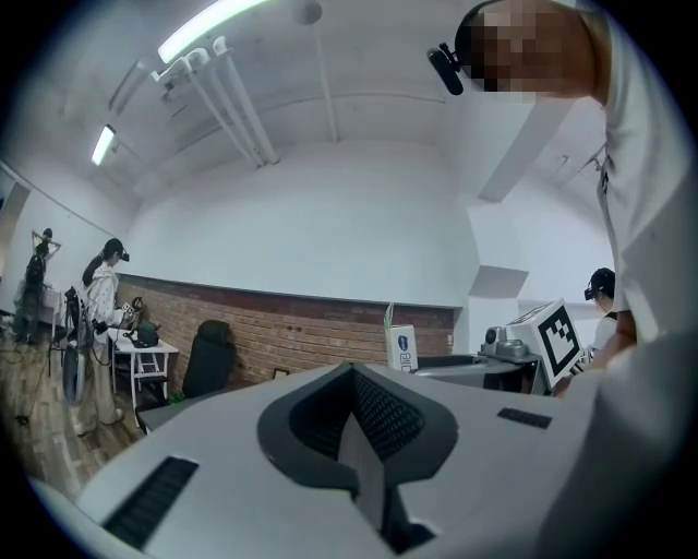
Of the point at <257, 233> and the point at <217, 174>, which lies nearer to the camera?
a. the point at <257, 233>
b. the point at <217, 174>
a. the point at <257, 233>
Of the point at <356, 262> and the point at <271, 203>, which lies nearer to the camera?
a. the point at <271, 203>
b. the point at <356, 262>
b. the point at <356, 262>
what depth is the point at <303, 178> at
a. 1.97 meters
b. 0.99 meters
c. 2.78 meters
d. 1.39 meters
d. 1.39 meters
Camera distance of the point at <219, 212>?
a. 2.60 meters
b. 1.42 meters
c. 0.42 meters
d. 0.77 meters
b. 1.42 meters
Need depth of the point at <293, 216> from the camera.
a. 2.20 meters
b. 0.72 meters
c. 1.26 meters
c. 1.26 meters
